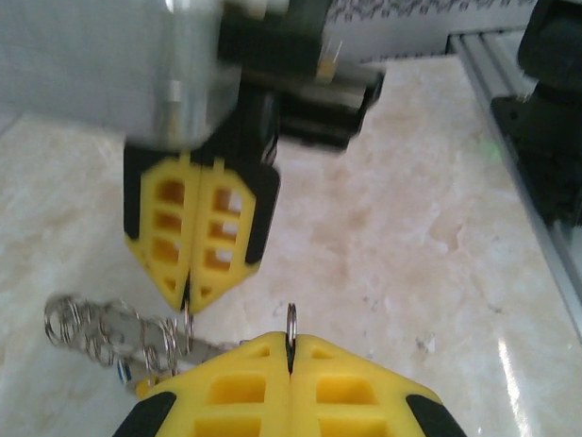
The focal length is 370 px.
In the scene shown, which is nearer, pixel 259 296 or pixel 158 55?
pixel 158 55

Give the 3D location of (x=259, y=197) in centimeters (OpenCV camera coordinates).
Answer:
(-1.0, -0.7, 12.3)

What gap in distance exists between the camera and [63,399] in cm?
27.3

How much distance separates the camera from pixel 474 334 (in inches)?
10.51

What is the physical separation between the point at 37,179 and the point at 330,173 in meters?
0.38

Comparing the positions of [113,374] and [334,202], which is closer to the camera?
[113,374]

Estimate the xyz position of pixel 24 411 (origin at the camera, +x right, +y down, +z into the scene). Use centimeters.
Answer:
(-19.8, 14.4, 27.0)

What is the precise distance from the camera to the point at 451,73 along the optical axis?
20.59 inches

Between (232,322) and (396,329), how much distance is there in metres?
0.13

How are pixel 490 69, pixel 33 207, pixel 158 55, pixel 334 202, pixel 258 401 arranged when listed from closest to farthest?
pixel 158 55, pixel 258 401, pixel 334 202, pixel 33 207, pixel 490 69

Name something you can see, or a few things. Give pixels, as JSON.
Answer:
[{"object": "keyring", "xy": [67, 319]}]

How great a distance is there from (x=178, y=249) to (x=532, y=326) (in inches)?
10.18

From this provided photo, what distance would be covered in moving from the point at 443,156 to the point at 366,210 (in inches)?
4.59

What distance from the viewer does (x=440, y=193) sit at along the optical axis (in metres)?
0.37

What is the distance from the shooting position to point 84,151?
1.676 ft

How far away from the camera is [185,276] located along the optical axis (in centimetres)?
13.7

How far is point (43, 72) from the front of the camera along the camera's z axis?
5.5 cm

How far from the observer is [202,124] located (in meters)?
0.06
